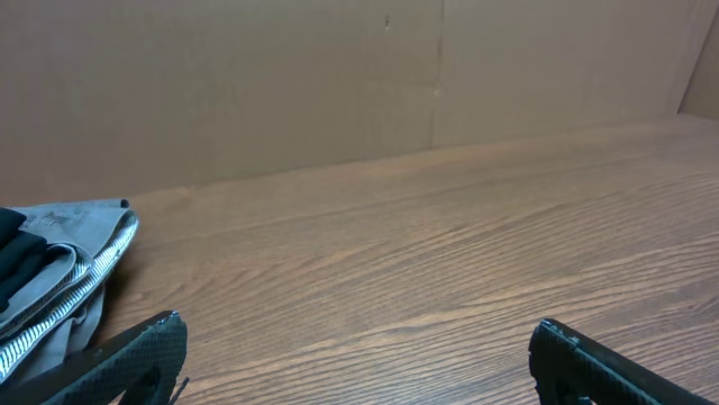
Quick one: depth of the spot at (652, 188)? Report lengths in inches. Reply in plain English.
From the lens, the spot at (652, 188) is about 21.2 in away.

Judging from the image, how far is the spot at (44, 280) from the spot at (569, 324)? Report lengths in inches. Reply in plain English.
The spot at (44, 280) and the spot at (569, 324) are 16.5 in apart.

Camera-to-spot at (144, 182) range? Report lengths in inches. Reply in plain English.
The range from the camera to the spot at (144, 182) is 21.8 in.

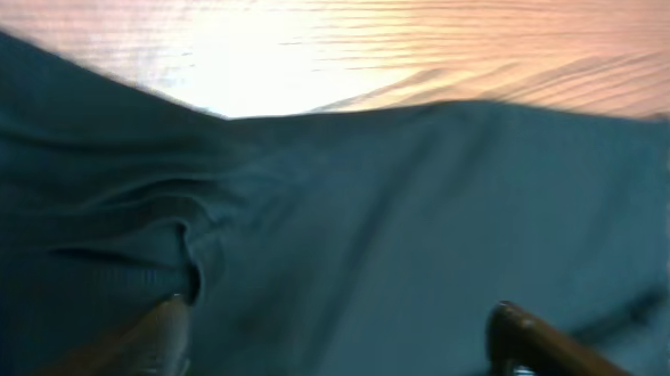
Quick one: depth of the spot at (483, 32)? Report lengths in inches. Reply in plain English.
From the lens, the spot at (483, 32) is about 10.4 in away.

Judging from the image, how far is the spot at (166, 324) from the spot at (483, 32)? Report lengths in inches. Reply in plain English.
The spot at (166, 324) and the spot at (483, 32) are 10.6 in apart.

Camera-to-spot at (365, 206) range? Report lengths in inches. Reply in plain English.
The range from the camera to the spot at (365, 206) is 8.8 in.

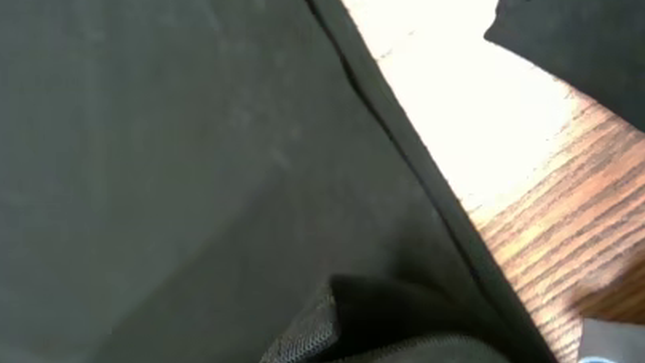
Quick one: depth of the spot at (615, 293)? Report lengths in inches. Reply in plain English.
From the lens, the spot at (615, 293) is about 6.0 in away.

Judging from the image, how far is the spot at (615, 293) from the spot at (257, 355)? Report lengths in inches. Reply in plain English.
The spot at (615, 293) and the spot at (257, 355) are 5.1 in apart.

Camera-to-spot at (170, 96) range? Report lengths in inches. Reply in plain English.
The range from the camera to the spot at (170, 96) is 8.1 in.

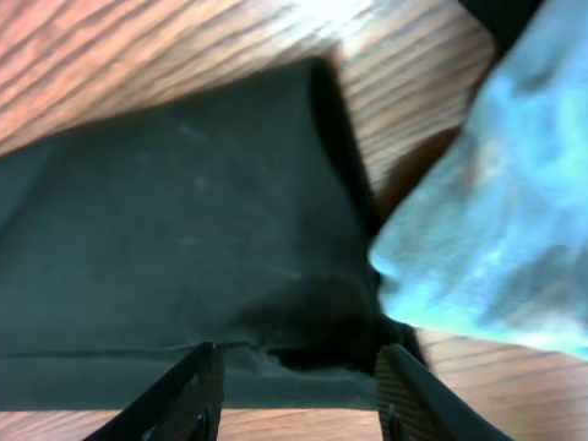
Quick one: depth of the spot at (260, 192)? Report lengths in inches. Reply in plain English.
From the lens, the spot at (260, 192) is about 5.8 in away.

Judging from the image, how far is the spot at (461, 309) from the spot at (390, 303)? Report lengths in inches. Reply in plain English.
The spot at (461, 309) and the spot at (390, 303) are 0.9 in apart.

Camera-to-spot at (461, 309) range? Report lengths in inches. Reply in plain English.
The range from the camera to the spot at (461, 309) is 4.7 in.

